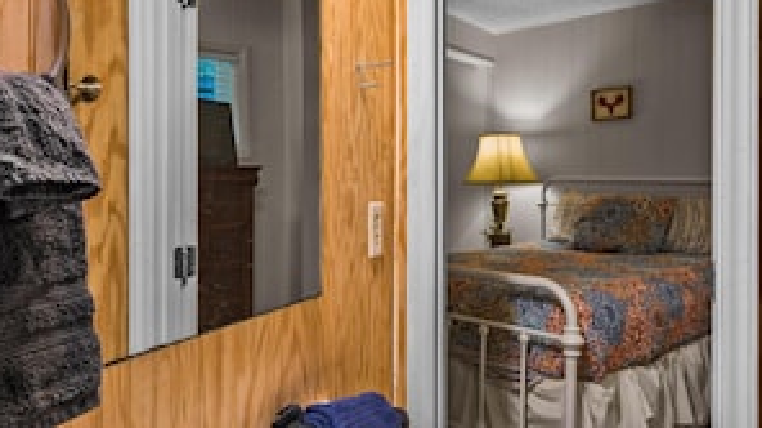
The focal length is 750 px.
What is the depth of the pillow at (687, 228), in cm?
363.3
